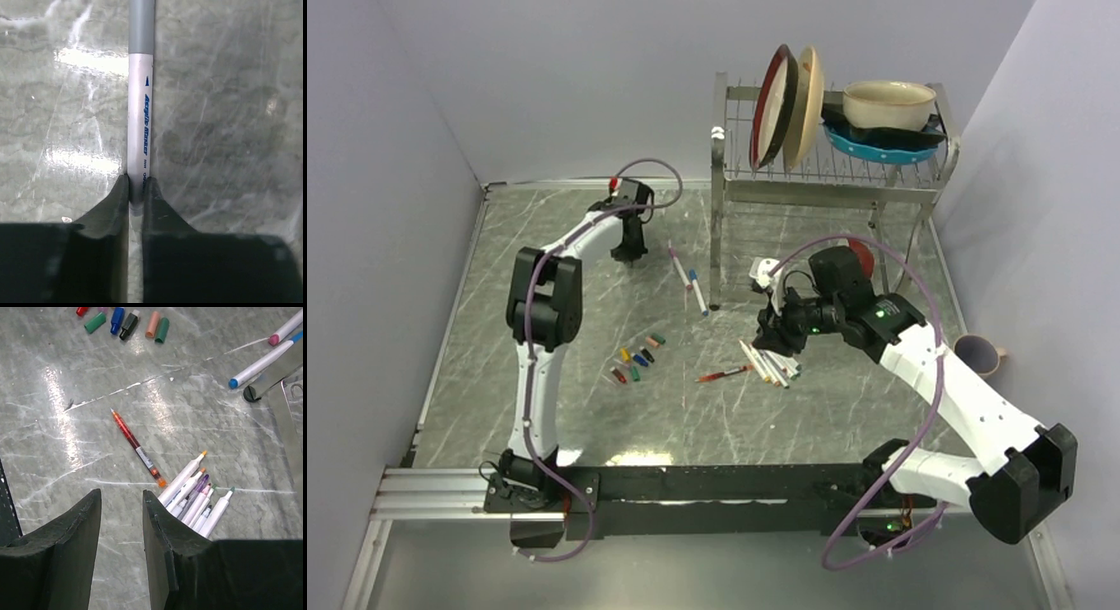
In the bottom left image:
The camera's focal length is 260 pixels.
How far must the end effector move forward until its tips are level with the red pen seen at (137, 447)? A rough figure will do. Approx. 15 centimetres
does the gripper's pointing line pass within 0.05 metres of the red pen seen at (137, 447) No
